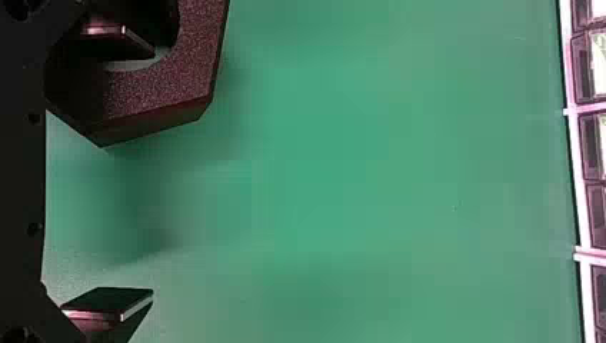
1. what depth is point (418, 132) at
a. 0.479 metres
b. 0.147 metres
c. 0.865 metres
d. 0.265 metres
d.
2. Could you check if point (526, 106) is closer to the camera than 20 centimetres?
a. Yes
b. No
b.
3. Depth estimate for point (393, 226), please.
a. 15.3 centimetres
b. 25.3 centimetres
b.
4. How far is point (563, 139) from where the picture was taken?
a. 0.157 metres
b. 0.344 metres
b.
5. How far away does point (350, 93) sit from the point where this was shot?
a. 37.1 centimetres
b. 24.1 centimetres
b.
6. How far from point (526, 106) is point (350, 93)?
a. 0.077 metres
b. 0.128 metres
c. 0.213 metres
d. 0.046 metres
c.
